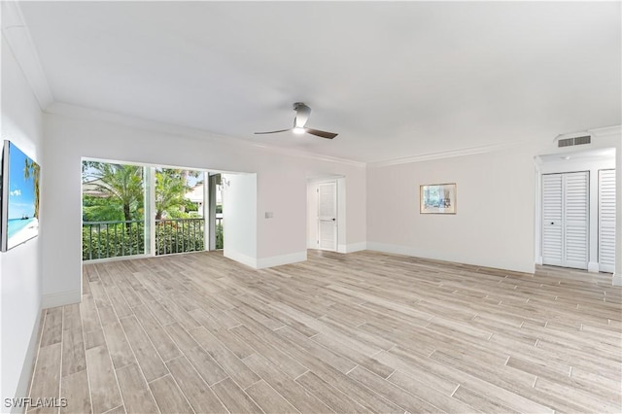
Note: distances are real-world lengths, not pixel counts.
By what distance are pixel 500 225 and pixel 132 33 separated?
6624 mm

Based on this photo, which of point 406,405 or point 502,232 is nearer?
point 406,405

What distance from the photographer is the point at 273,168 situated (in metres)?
5.71

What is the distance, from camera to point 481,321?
3.01 metres

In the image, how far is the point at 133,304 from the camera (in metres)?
3.52

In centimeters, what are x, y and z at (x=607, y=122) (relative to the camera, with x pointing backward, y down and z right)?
(-402, -132, 465)

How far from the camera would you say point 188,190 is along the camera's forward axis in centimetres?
774

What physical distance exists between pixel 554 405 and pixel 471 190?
486 centimetres

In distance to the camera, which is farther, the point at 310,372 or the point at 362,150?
the point at 362,150

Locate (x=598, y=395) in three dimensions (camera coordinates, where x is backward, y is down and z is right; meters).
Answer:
(-1.86, 1.37, 2.09)

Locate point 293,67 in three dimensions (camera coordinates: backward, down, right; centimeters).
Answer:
(-240, -131, -16)

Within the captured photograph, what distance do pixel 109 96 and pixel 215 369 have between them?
3.26 meters

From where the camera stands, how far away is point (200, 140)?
4.62 m

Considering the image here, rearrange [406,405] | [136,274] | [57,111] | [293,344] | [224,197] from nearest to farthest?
[406,405]
[293,344]
[57,111]
[136,274]
[224,197]

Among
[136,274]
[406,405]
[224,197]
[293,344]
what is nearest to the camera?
[406,405]

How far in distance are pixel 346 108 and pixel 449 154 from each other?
3.88 metres

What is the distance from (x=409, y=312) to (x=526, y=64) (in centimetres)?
289

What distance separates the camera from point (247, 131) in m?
4.48

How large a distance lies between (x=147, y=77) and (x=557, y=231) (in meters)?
8.04

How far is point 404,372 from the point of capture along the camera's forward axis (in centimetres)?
210

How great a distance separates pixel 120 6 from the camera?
5.49 feet

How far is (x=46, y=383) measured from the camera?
1.96m

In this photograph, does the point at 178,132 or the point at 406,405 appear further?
the point at 178,132
